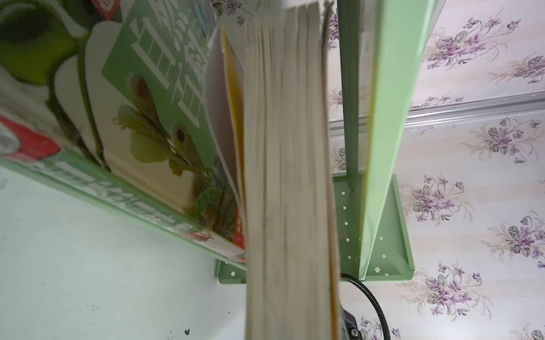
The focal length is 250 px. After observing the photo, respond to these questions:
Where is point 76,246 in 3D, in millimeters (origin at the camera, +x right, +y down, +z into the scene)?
(-187, 69, 254)

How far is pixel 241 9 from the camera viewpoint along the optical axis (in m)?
0.362

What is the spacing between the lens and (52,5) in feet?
0.330

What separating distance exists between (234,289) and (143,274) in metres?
0.272

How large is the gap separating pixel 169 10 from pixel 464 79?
613 millimetres

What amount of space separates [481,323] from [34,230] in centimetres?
81.3

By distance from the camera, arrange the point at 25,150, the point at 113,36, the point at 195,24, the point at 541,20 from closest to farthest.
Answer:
the point at 25,150 < the point at 113,36 < the point at 195,24 < the point at 541,20

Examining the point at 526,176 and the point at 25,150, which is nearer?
the point at 25,150

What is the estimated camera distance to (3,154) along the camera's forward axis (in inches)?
3.84

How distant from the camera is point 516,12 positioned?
1.203 ft

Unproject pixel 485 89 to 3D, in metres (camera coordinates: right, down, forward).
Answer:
(0.503, -0.178, 0.547)

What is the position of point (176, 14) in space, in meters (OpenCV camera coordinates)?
(-0.064, -0.099, 0.177)

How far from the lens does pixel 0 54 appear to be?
8.4 cm

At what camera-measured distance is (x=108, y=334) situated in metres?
0.274

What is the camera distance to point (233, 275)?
48.3cm

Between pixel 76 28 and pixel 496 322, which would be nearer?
pixel 76 28

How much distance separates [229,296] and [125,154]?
485 millimetres

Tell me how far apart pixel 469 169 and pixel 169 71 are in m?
0.723

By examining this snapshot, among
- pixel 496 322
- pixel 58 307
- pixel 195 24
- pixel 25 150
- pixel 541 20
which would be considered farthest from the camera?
pixel 496 322

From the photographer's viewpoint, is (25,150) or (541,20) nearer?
(25,150)

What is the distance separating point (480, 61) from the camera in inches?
18.33

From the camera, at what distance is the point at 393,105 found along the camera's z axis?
0.228 feet

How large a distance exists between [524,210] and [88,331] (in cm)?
84.9
